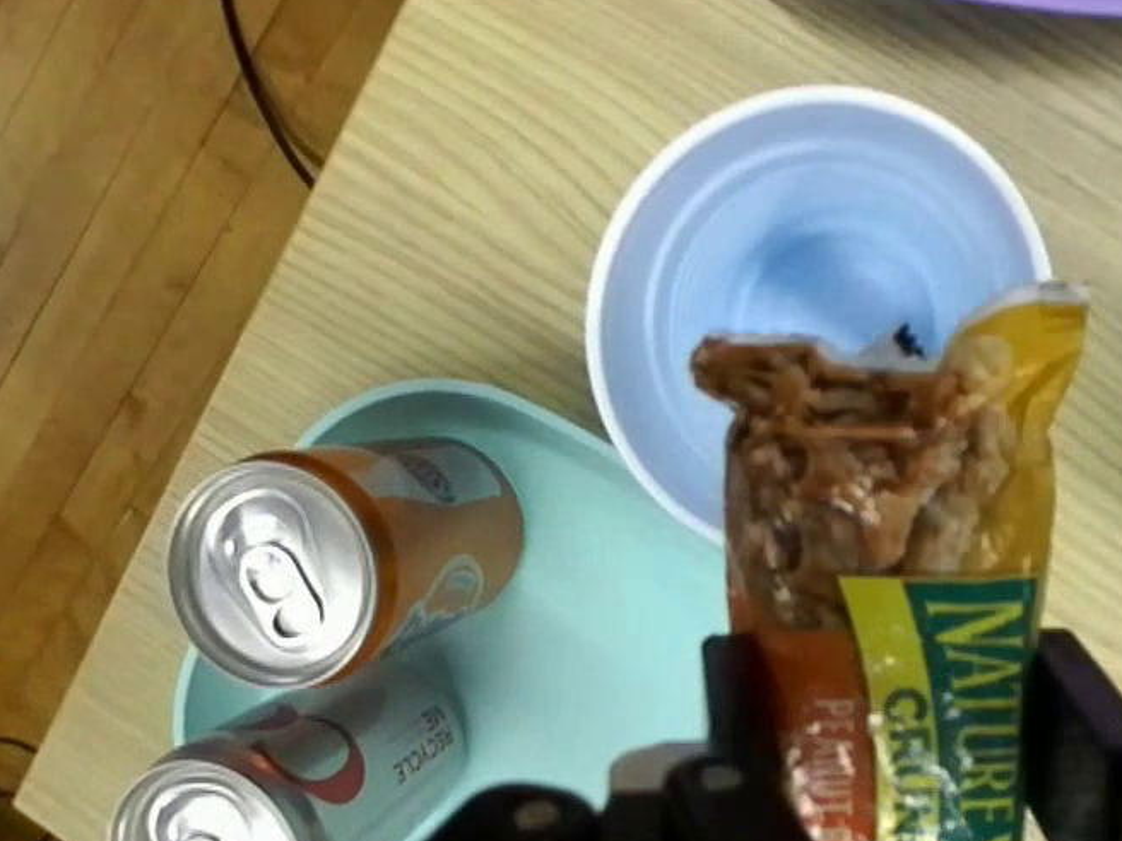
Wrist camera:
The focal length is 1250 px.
(1) One statement says the blue cup is right of the image centre; another says it is left. Which should be accepted, the first or the second?
Solution: The first.
(2) Seen through the front of a slide of this image, which side holds the blue cup, right or left?
Solution: Right.
